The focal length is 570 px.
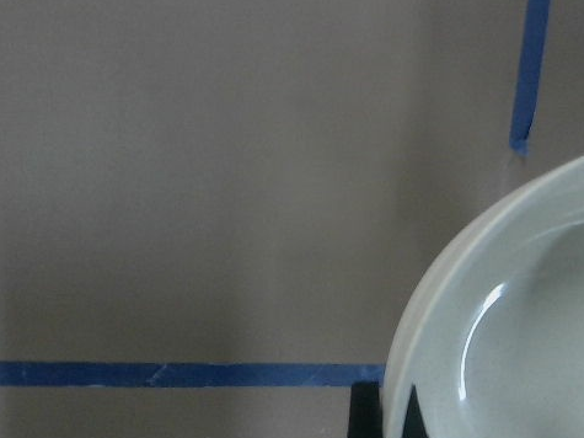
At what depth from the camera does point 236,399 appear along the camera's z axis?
0.233 m

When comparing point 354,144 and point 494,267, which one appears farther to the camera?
point 354,144

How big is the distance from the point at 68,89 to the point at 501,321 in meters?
0.177

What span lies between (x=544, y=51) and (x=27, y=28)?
0.639ft

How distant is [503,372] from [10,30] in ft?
0.696

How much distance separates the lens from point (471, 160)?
0.227m

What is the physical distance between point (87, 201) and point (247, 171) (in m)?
0.059

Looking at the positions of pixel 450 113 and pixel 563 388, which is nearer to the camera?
pixel 563 388

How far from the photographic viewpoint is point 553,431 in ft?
0.654

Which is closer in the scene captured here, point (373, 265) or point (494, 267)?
point (494, 267)

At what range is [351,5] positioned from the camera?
214 millimetres

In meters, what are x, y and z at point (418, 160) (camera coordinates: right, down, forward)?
(0.051, -0.023, 0.225)

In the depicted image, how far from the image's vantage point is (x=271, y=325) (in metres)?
0.230

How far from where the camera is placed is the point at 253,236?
0.224 meters

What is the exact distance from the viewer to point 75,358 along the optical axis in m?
0.225

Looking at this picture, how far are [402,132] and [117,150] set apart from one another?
0.108 metres

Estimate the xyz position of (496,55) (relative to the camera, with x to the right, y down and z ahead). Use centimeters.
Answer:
(8.2, -6.5, 22.2)

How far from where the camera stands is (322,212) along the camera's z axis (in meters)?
0.225

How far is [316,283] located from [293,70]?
0.084m

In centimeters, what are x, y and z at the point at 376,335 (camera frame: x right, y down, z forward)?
(3.5, 4.8, 23.5)

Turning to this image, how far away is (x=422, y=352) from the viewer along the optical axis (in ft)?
0.652
